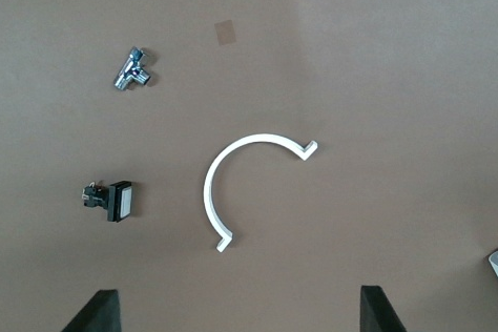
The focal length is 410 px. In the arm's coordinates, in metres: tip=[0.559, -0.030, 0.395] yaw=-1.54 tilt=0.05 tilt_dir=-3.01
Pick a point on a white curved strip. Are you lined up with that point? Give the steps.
White curved strip: at (305, 152)
Spot straight below the gripper: (259, 148)
Offset right in the image ≈ 0.062 m
Offset up in the image ≈ -0.006 m
Image right, in the arm's axes = (cos(yaw), sin(yaw)) = (cos(-1.54), sin(-1.54)) = (0.031, -1.000)
Image up, in the arm's axes = (-sin(yaw), cos(yaw)) = (1.000, 0.031)
Move = offset right × image right + offset up × image up = 0.062 × (0.031, -1.000) + (-0.006) × (1.000, 0.031) = (-0.004, -0.062) m
New position = tip + move = (0.559, -0.030) + (-0.004, -0.062) = (0.555, -0.092) m
Length of the move = √((-0.004)² + (-0.062)²) = 0.062 m
Lined up (within 0.02 m)? 0.062 ≥ 0.02, so no
